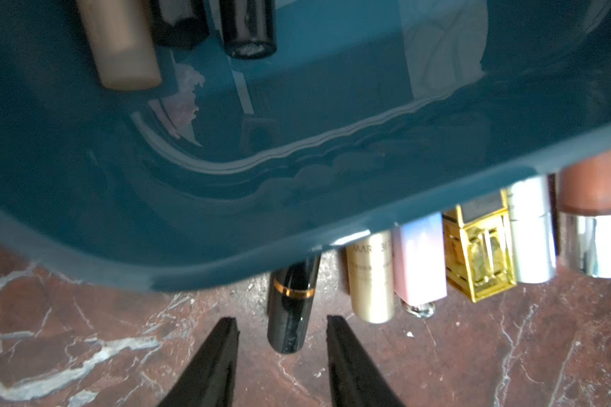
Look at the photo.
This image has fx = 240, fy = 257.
Input: In pixel coordinates where y counts downward from the top row, which of the lipstick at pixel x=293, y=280 or the tan tube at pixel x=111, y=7 has the larger y value? Answer in JSON.
Output: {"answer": "the lipstick"}
Input: Would a sideways shift to the camera's left take the gripper toward or away from the tan tube? Answer in JSON.
Output: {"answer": "toward"}
Input: On the horizontal interval spanning the centers of the tan tube and the lipstick, which end, left or right, is the lipstick at? Answer in JSON.
Output: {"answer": "right"}
Input: A scan reads the image's pixels row by row starting from the top. Which does it reach first, the lipstick or the tan tube? Answer in JSON.
Output: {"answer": "the tan tube"}
